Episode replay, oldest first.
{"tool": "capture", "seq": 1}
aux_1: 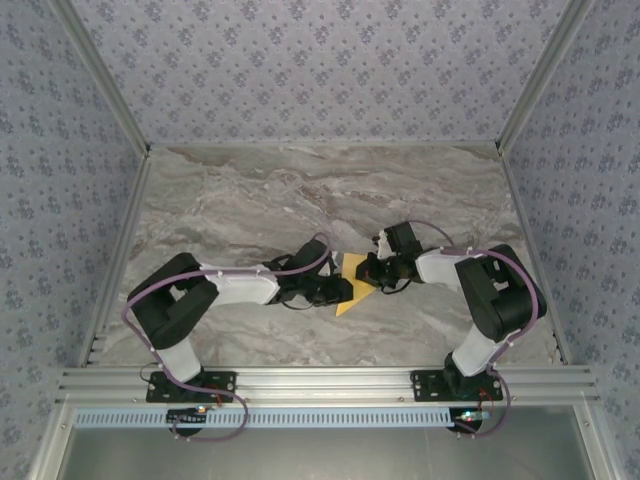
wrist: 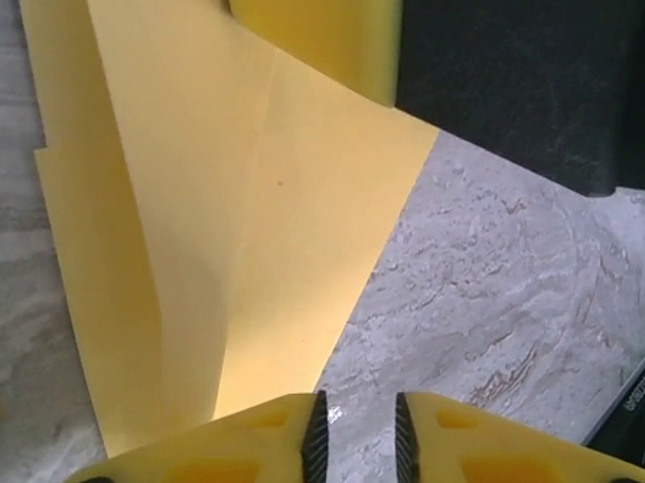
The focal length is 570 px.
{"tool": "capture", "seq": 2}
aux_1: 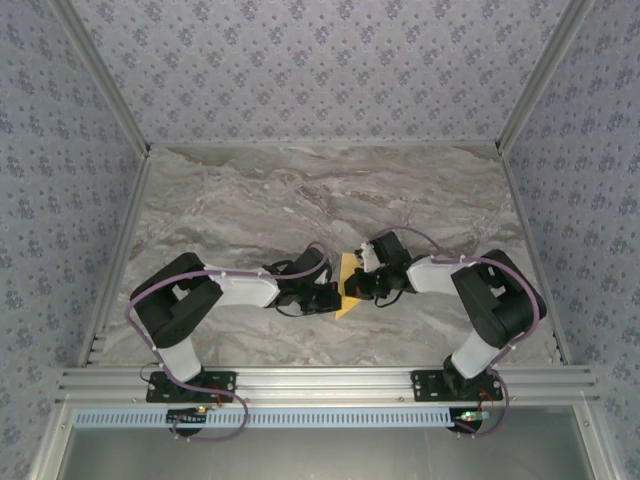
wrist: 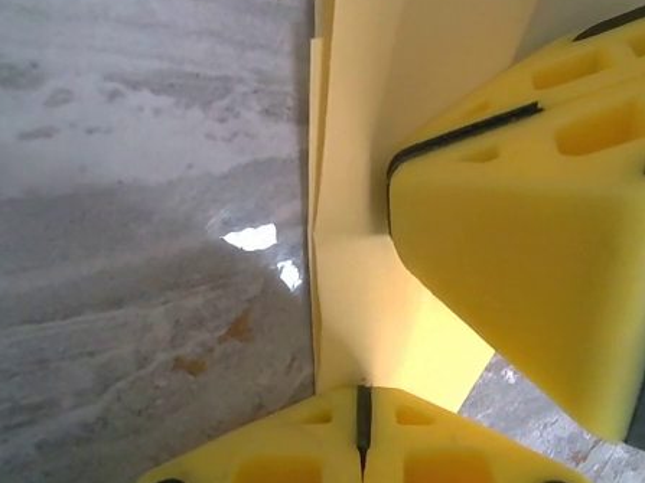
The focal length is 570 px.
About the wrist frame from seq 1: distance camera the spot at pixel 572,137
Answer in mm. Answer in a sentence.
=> Its depth is about 71 millimetres.
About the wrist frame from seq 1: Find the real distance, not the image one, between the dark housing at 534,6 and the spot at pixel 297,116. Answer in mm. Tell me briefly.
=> Roughly 59 millimetres in a straight line.
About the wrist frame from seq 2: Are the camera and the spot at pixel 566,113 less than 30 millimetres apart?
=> No
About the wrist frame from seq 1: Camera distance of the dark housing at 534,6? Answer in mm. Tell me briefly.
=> Around 66 millimetres.
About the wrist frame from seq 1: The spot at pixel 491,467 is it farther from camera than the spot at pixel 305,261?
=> No
